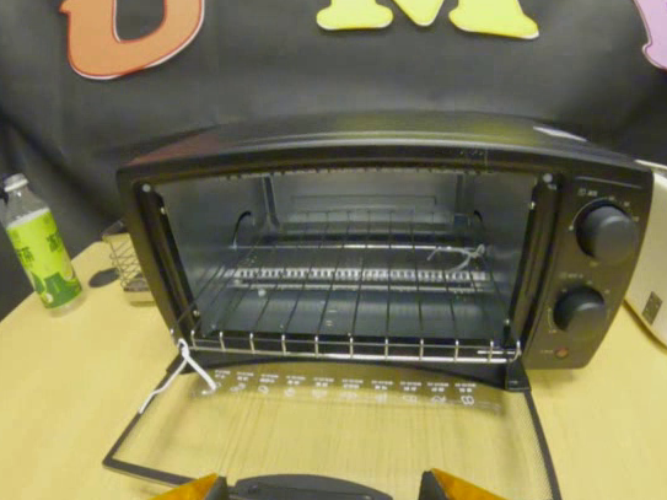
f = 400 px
The distance of the green label at (39, 245) from the dark handle at (315, 496) is about 17.2 in.
The depth of the green label at (39, 245) minus the depth of the dark handle at (315, 496) comes out to 9.0 in.
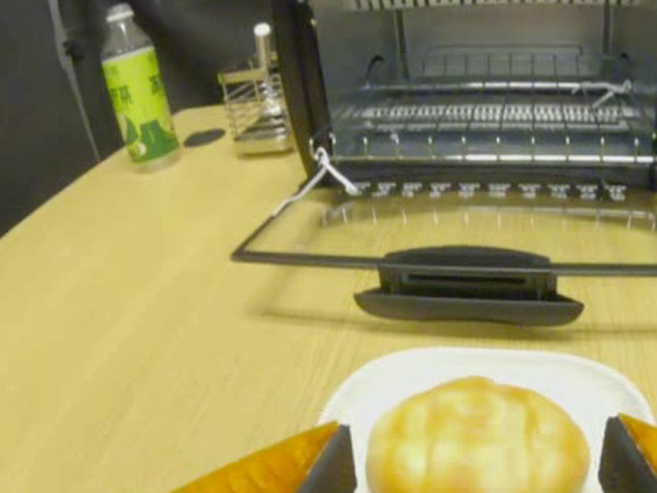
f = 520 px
The distance of the open toaster oven at (526, 76) from the point at (365, 218) is about 10.7 in.
The depth of the point at (465, 324) minus the depth of the point at (427, 463) comes out to 4.5 in.
